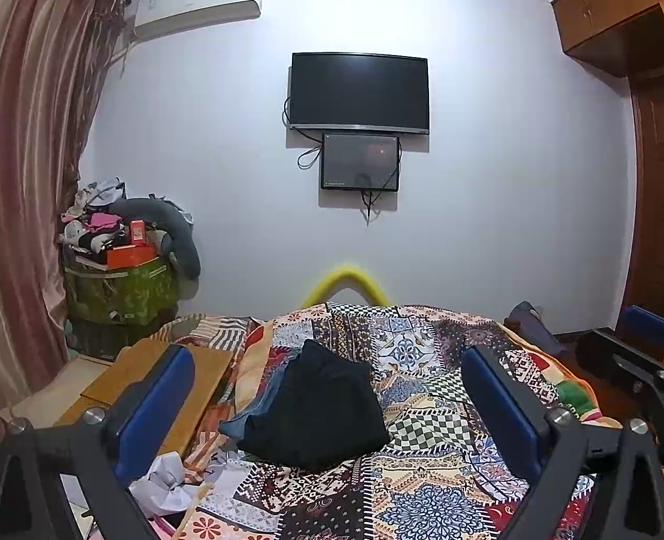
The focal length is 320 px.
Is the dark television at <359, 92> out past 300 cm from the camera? Nope.
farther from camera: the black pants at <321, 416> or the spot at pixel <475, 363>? The black pants at <321, 416>.
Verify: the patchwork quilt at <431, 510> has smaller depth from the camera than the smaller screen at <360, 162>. Yep.
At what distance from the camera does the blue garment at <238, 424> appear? About 56.1 cm.
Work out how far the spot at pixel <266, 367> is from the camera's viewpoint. About 79.1 cm.
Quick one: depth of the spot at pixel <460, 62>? About 145.9 cm.
